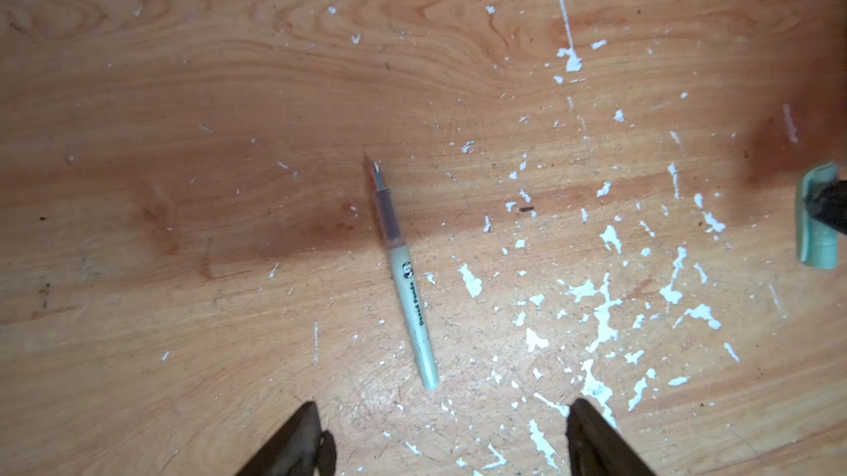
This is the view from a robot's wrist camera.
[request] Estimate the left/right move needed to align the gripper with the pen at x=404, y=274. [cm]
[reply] 1.9 cm to the left
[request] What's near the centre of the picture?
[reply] It is a slim pen with a pale lower half and a darker upper half.
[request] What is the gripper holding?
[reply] Nothing
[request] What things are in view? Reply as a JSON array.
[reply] ["pen", "pale green object at the right edge", "worn wooden surface", "dark gripper fingers"]
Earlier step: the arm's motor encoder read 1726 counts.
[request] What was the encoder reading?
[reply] 1726 counts
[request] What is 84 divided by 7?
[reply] 12
